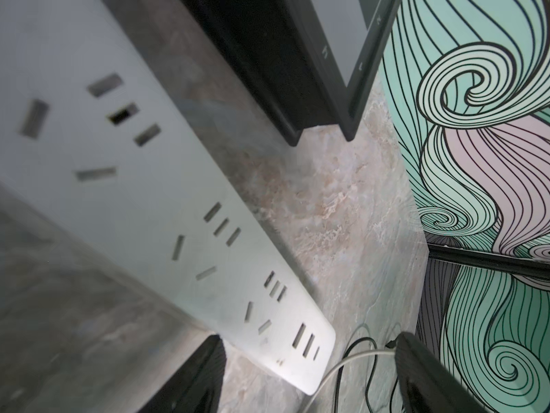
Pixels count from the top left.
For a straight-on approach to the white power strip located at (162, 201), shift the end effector 4.8 cm left and 5.7 cm up.
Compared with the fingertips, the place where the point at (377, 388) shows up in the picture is lower.
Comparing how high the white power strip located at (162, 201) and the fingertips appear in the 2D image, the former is higher.
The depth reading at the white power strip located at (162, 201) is 7.5 cm.
